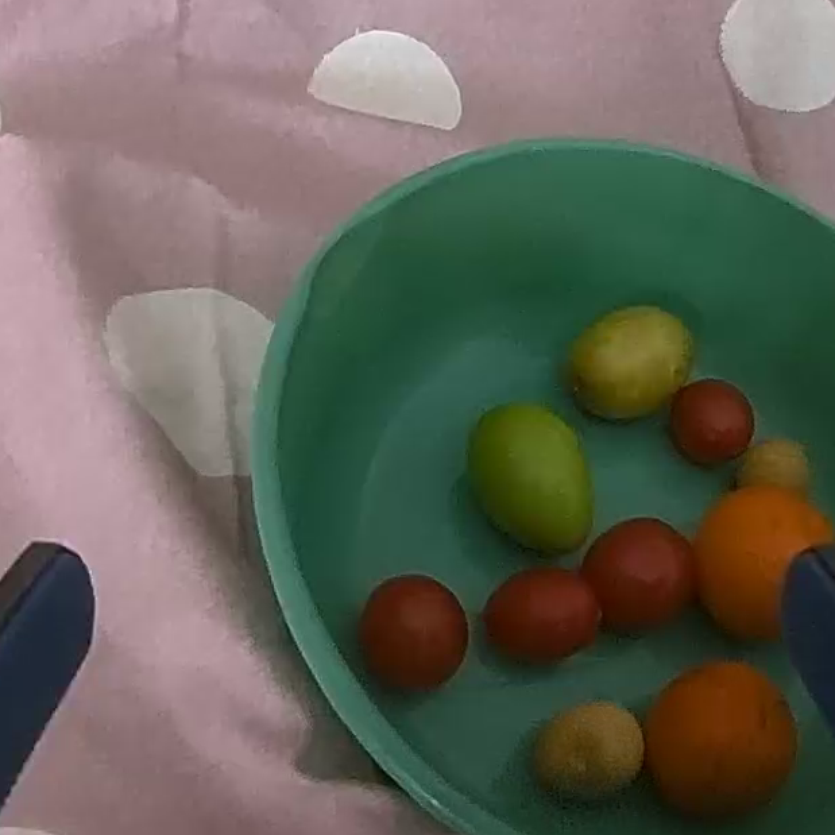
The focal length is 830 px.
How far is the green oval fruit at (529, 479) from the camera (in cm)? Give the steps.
Physical size ~ 3.2 cm
Endpoints: (477, 494), (587, 464)
Size in pixels = sqrt((587 - 477)**2 + (494 - 464)**2) = 114 px
Distance = focal length * physical size / size in pixels = 830 * 3.2 / 114 = 23.3 cm
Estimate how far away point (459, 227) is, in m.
0.234
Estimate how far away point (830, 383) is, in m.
0.254
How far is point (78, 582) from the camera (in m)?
0.097
